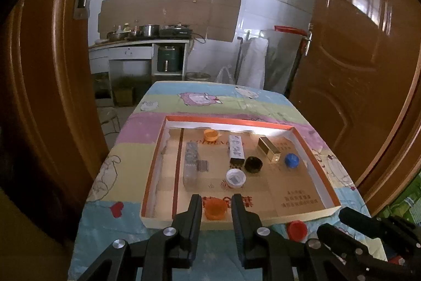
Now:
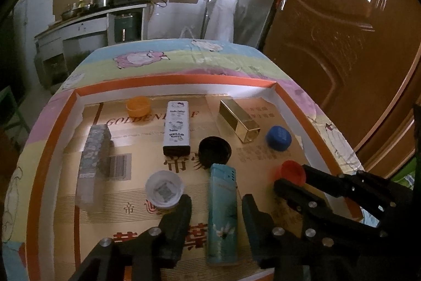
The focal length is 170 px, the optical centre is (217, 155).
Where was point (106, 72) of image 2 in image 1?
[176, 105]
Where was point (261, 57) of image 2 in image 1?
[287, 105]
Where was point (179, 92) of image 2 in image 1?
[232, 129]
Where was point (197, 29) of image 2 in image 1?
[233, 67]
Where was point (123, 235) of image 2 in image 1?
[207, 198]
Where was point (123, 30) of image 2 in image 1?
[166, 61]
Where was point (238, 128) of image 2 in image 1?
[268, 153]
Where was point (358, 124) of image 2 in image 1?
[363, 158]
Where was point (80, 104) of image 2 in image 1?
[167, 126]
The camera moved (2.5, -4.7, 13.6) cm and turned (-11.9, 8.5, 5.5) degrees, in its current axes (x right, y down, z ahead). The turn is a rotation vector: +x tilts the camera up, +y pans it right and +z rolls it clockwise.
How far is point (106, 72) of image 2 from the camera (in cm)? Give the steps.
Same point in image 1: (176, 105)
Lens distortion: too large to triangulate
Depth ≈ 24.6 cm
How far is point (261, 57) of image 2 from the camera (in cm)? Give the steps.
Same point in image 1: (287, 105)
Lens distortion: too large to triangulate
Depth ≈ 42.9 cm
